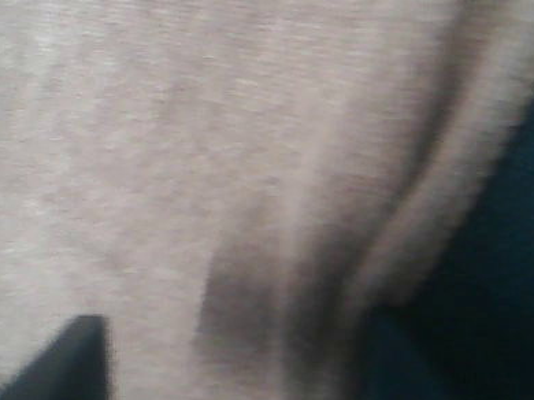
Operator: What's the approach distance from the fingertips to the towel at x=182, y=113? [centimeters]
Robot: roughly 3.5 centimeters
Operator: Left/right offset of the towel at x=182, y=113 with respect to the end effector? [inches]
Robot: 0.4 inches to the left
